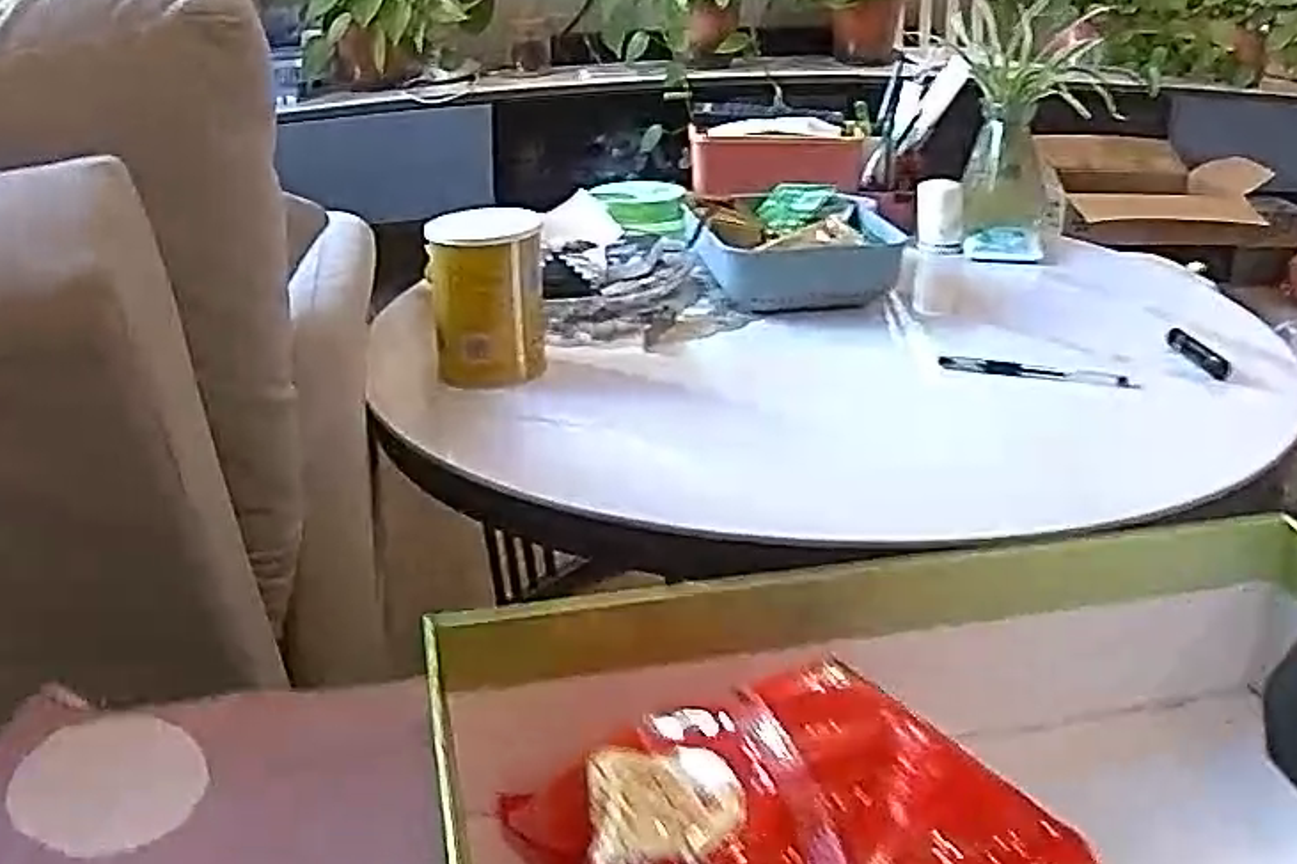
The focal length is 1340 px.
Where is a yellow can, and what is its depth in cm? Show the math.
Location: (487, 297)
Edges: (430, 300), (542, 297)
Size in the image = √((542 - 430)² + (300 - 297)²) = 112 px
Physical size ≈ 8.1 cm
Distance = focal length · physical size / size in the image = 1340 · 8.1 / 112 = 96.9 cm
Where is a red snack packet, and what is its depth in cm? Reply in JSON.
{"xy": [820, 838], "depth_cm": 29.3}
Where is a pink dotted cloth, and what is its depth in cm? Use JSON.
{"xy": [217, 820], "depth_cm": 36.6}
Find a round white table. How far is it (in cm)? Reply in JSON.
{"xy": [838, 465], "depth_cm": 83.0}
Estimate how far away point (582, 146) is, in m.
2.251
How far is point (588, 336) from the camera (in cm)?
101.5
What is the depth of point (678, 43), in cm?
223.0
